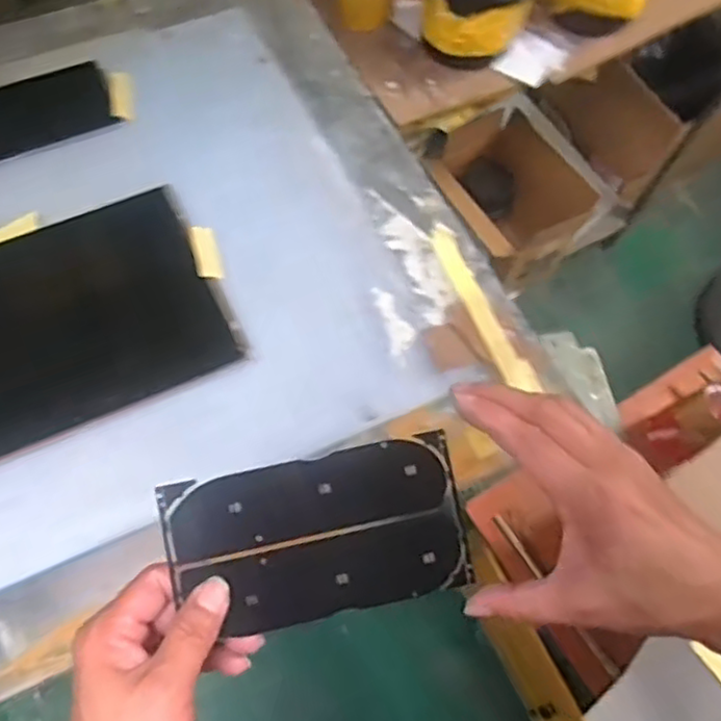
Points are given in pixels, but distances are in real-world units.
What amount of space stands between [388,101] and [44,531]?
1.952ft

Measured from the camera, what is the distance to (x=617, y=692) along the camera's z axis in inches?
31.95

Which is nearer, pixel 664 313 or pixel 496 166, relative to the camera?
pixel 496 166

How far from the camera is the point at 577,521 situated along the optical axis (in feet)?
1.175

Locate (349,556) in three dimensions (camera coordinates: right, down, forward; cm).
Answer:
(-0.8, 10.7, 38.7)

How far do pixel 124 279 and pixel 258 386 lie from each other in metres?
0.563

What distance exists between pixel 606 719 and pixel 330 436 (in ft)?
1.566

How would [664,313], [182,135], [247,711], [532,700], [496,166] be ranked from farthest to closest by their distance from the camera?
[664,313]
[496,166]
[247,711]
[532,700]
[182,135]

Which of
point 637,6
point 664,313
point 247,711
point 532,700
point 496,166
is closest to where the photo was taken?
point 637,6

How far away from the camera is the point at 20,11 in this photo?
96.1cm

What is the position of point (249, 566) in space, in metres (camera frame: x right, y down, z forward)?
(-0.061, 0.110, 0.371)

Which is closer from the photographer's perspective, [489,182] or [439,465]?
[439,465]

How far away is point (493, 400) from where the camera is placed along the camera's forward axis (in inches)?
14.89

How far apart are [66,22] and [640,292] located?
55.05 inches

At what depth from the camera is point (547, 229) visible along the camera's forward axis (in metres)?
1.425

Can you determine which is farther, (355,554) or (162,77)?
(162,77)

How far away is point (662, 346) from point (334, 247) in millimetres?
1304

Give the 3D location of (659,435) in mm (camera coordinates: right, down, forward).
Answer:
(401, 100, 1000)

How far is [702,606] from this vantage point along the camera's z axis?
1.149 ft

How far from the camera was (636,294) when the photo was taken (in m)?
1.720

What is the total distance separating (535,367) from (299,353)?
0.215 meters

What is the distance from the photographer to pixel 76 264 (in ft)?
3.373

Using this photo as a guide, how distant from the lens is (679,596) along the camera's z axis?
1.150ft
